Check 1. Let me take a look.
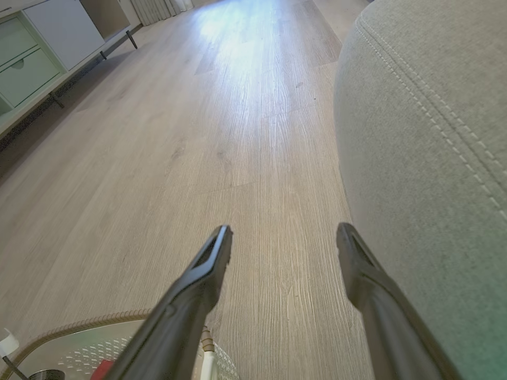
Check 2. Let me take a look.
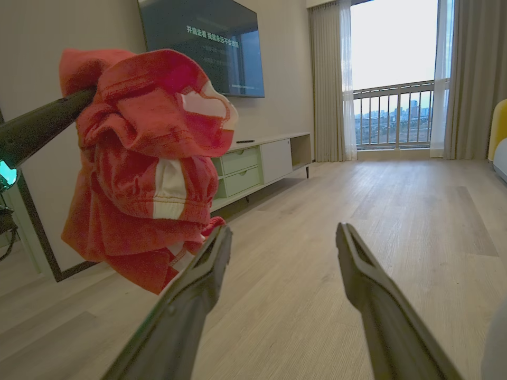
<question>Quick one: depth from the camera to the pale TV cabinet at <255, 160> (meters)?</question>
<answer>2.03</answer>
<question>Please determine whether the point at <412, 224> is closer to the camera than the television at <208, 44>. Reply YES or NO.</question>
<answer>YES</answer>
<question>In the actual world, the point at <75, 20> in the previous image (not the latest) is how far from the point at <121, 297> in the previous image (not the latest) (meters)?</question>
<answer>1.82</answer>
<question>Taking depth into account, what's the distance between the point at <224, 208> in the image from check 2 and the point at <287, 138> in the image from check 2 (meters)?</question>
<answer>0.86</answer>
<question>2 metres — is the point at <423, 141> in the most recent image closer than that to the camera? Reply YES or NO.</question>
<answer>NO</answer>
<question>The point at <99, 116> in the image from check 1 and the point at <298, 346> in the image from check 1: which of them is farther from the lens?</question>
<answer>point at <99, 116> in the image from check 1</answer>
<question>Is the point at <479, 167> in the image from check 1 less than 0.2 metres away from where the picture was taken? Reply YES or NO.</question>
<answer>YES</answer>
